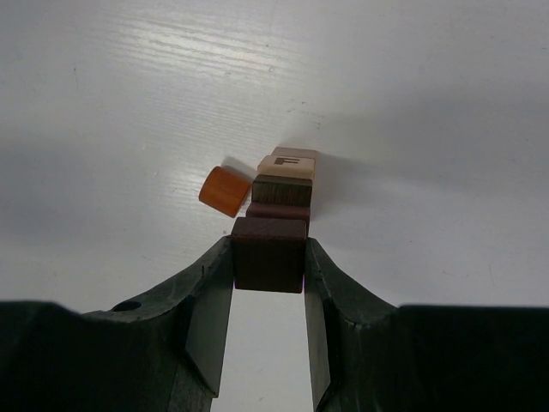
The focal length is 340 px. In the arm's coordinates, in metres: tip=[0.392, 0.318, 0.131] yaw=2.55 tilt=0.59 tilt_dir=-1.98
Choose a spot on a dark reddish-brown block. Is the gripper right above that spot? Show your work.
Dark reddish-brown block: pixel (268, 245)
Where the gripper would land: (269, 245)
Error right in the image ≈ 0.001 m
Error up in the image ≈ 0.004 m
Image right, in the arm's axes = (cos(yaw), sin(yaw)) = (cos(2.55), sin(2.55)) = (-0.830, 0.558)
Image up, in the arm's axes = (-sin(yaw), cos(yaw)) = (-0.558, -0.830)
Move = error right · image right + error up · image up = 0.001 · (-0.830, 0.558) + 0.004 · (-0.558, -0.830) = (-0.003, -0.003) m
Goal = tip + move = (0.392, 0.318) + (-0.003, -0.003) = (0.389, 0.315) m
Length of the move = √((-0.003)² + (-0.003)²) = 0.004 m
Lined up (within 0.02 m)? 0.004 < 0.02, so yes
